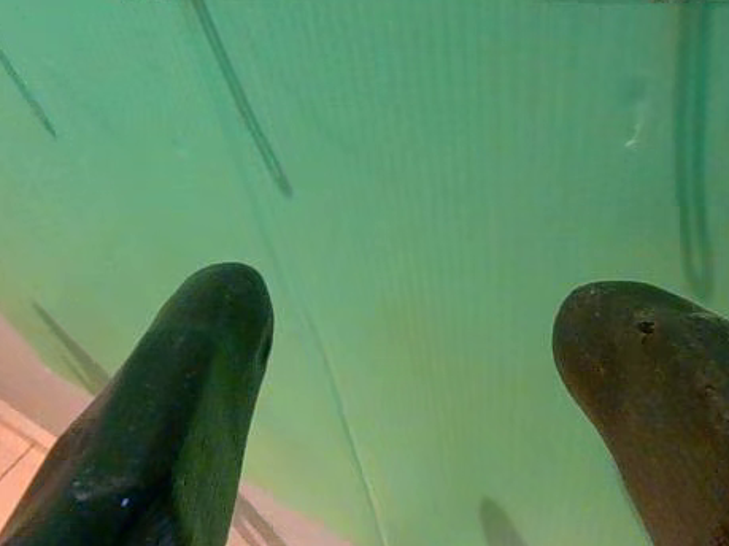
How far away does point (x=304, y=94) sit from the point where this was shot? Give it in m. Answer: about 0.167 metres
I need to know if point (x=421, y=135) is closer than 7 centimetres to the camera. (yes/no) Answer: no
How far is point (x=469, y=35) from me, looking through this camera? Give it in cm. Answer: about 13.0 centimetres
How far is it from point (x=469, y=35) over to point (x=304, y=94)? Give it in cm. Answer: about 5.3 centimetres
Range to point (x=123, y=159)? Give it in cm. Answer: about 23.8 centimetres
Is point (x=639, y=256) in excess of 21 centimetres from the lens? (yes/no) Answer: no
